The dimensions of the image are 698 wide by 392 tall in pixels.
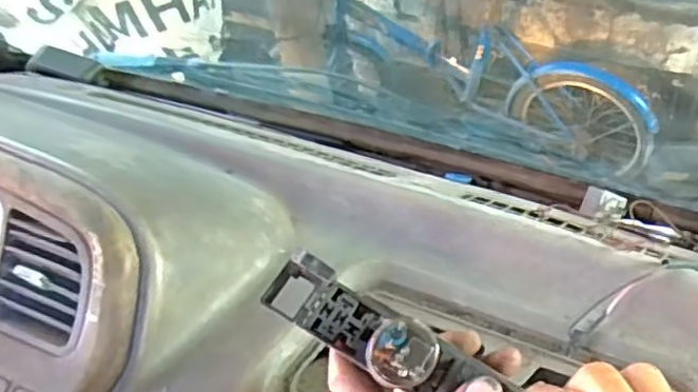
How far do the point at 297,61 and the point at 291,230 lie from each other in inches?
61.03

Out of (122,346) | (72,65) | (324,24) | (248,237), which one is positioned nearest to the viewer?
(122,346)

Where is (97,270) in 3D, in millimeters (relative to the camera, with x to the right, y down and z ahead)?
(-161, 51, 508)

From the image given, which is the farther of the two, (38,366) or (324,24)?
(324,24)

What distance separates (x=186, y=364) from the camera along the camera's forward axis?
20.16 inches

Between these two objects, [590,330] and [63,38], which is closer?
[590,330]

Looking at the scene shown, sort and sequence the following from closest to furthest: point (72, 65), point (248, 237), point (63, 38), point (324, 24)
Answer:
point (248, 237) → point (72, 65) → point (63, 38) → point (324, 24)

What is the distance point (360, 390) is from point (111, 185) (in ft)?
0.885

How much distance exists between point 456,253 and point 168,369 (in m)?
0.223

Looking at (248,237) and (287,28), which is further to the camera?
(287,28)

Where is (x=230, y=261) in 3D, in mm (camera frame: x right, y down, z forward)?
(-85, 52, 554)

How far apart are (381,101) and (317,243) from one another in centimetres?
19.0

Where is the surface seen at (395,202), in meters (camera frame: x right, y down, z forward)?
(0.042, 0.006, 0.573)

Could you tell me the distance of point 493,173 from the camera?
65.8 centimetres

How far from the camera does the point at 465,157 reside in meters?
0.666

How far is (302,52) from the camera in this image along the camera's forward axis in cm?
208.7

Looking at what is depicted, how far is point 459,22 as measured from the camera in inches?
83.59

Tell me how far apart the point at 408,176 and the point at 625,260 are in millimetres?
227

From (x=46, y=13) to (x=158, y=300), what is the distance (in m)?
1.103

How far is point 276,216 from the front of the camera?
605 millimetres

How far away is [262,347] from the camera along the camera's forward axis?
1.679ft

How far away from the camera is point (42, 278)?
534 mm

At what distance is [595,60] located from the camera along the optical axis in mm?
1901
